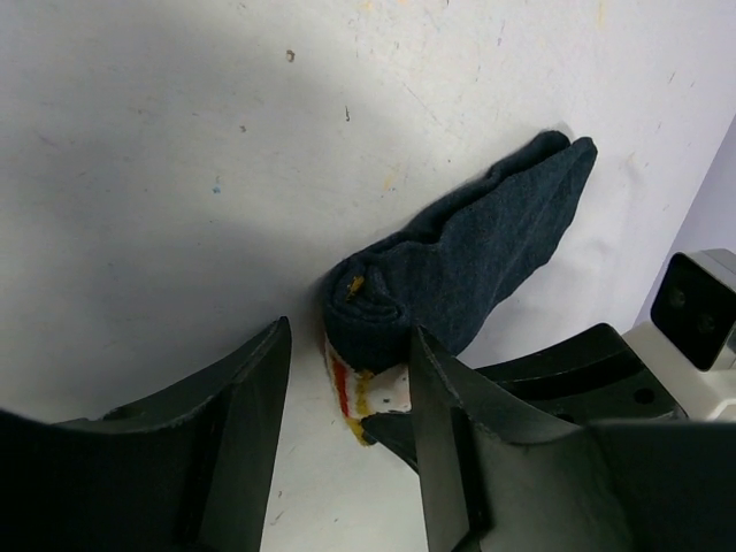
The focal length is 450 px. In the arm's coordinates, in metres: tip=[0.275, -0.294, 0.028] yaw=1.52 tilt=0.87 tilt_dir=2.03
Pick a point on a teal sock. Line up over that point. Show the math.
Teal sock: at (483, 242)
Going straight down, the gripper lands at: (348, 332)
Gap right in the picture ≈ 0.080 m
Gap up in the picture ≈ 0.008 m
Picture right, in the arm's axes = (cos(yaw), sin(yaw)) = (cos(1.52), sin(1.52)) = (0.051, 0.999)
Picture up, in the arm's axes = (-sin(yaw), cos(yaw)) = (-0.999, 0.051)
Move = gap right × picture right + gap up × picture up = 0.080 × (0.051, 0.999) + 0.008 × (-0.999, 0.051) = (-0.004, 0.080) m
Goal = tip + move = (0.275, -0.294) + (-0.004, 0.080) = (0.271, -0.214) m
Distance to move = √((-0.004)² + 0.080²) = 0.080 m
Already lined up (within 0.02 m)? 0.080 ≥ 0.02, so no
